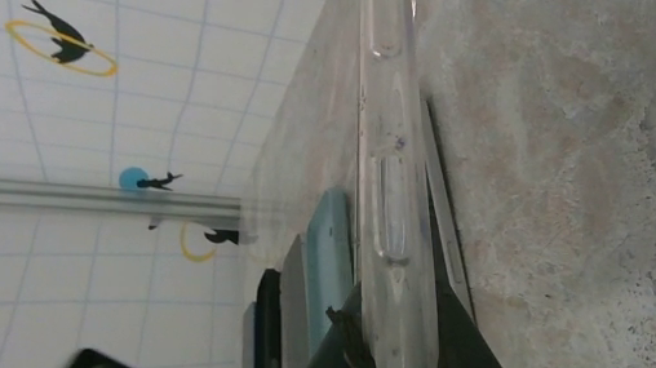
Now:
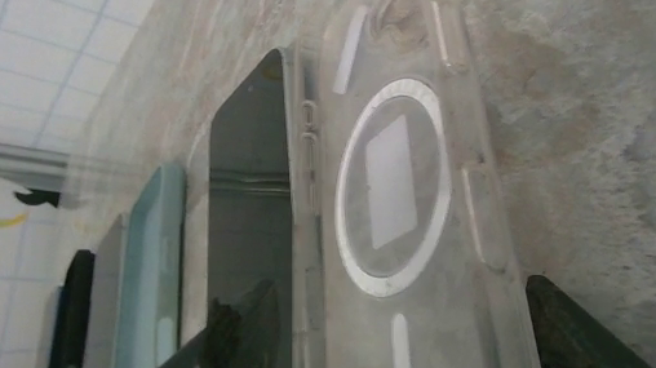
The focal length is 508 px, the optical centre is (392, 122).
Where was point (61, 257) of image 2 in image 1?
[246, 283]
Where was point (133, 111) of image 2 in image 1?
[294, 154]
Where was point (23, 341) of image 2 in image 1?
[225, 355]
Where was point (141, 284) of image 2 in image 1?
[322, 285]
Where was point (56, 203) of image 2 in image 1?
[236, 240]
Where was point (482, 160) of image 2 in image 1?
[556, 146]
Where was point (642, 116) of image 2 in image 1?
[648, 101]
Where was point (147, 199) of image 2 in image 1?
[318, 219]
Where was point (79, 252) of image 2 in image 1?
[266, 271]
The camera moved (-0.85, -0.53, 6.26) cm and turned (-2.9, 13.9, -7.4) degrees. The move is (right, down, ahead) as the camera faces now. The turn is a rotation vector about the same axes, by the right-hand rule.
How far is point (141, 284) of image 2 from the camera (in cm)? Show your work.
In image 1: (322, 285)
Lens distortion: small
Without the rotation = (322, 285) rotated by (2.9, -13.9, 7.4) degrees = (171, 248)
Disparity in y = 248 - 284 = -36 px
Pixels from centre = 248 - 122 = 126 px
Depth = (focal length * move down - pixels from centre * move ahead) / disparity = (508 * (-0.53) - 126 * 6.26) / (-36) = (-269.24 - 788.76) / (-36) = -1058 / (-36) = 29.4 cm
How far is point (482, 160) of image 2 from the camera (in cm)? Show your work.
In image 1: (556, 146)
Lens distortion: small
Without the rotation = (556, 146) rotated by (2.9, -13.9, 7.4) degrees = (425, 132)
Disparity in x = 425 - 482 = -57 px
Pixels from centre = 425 - 392 = 33 px
Depth = (focal length * move right - pixels from centre * move ahead) / disparity = (508 * (-0.85) - 33 * 6.26) / (-57) = (-431.8 - 206.58) / (-57) = -638.38 / (-57) = 11.2 cm
